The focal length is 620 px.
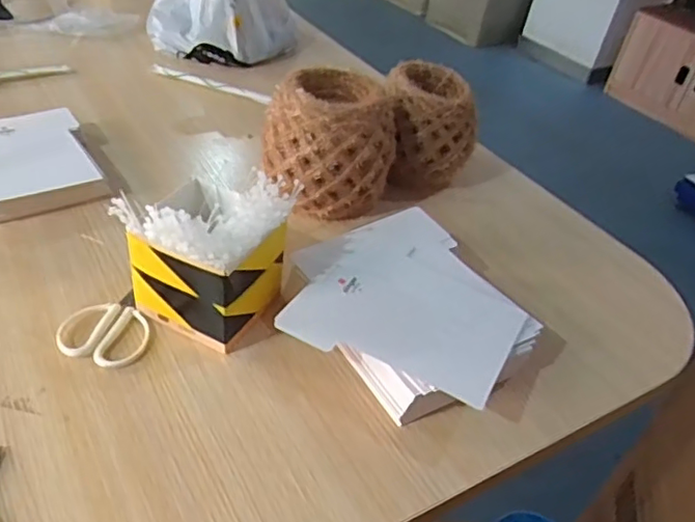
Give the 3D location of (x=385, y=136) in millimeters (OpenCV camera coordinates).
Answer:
(42, -138, 695)

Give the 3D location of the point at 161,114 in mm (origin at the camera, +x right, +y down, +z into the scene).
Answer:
(-272, -214, 895)

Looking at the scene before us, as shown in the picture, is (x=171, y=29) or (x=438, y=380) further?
(x=171, y=29)

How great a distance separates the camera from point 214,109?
2.984 ft

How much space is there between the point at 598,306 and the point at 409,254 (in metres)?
0.219

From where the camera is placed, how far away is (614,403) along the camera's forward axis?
22.44 inches

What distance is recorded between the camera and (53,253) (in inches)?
24.76

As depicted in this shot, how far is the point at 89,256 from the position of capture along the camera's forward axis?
631 millimetres

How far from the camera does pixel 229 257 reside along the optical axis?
18.88 inches

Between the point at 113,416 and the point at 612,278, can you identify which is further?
the point at 612,278

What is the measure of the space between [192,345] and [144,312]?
0.193 ft

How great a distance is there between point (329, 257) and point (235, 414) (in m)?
0.173

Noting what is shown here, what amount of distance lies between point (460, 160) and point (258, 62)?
0.462 metres

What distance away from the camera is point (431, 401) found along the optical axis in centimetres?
49.2

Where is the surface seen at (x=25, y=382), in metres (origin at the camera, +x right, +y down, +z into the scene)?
(-0.266, 0.100, 0.497)

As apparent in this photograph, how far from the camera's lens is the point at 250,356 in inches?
21.79

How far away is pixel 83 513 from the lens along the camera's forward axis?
16.60 inches

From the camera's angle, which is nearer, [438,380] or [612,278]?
[438,380]

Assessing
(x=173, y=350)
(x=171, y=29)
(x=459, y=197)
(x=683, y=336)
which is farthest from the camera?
(x=171, y=29)

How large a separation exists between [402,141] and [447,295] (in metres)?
0.262

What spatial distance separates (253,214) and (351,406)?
183 millimetres

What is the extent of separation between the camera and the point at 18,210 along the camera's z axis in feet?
2.161

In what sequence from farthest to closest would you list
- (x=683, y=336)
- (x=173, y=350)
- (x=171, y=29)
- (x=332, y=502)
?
(x=171, y=29)
(x=683, y=336)
(x=173, y=350)
(x=332, y=502)
